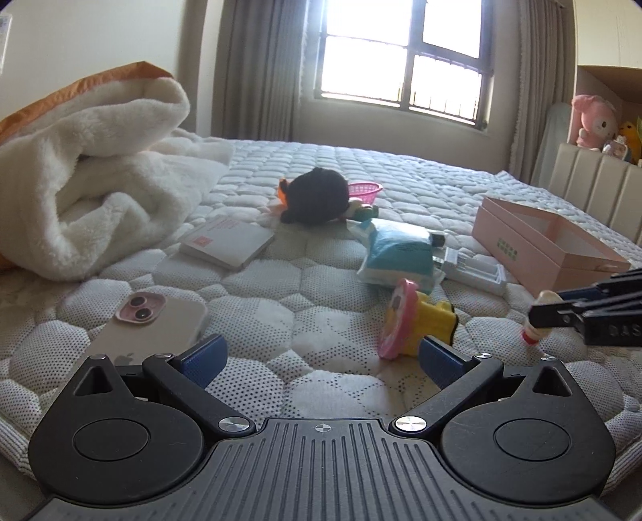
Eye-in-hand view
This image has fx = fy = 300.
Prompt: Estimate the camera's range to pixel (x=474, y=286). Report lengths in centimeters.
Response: Somewhere near 29 centimeters.

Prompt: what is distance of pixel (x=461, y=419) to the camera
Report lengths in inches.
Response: I'd estimate 2 inches.

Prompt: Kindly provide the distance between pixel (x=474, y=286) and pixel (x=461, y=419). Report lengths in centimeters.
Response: They're about 26 centimeters apart.

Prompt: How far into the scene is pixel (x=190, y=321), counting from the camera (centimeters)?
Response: Roughly 19 centimeters from the viewpoint.

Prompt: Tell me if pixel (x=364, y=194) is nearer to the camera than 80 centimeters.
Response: yes

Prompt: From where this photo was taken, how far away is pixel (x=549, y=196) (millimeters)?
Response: The camera is 1110 millimeters from pixel (x=549, y=196).

